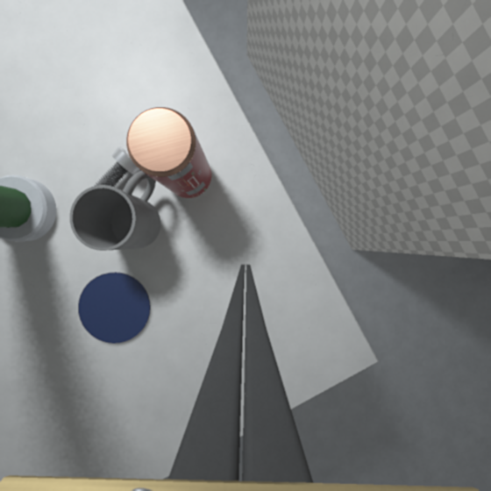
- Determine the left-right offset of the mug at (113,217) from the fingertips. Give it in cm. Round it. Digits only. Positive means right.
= -19
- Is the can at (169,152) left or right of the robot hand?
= left
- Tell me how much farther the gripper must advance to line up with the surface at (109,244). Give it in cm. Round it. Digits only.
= 15
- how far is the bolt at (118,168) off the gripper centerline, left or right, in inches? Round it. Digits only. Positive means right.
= -7
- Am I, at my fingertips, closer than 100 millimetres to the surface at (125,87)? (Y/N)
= N
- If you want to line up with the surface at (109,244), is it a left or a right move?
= left
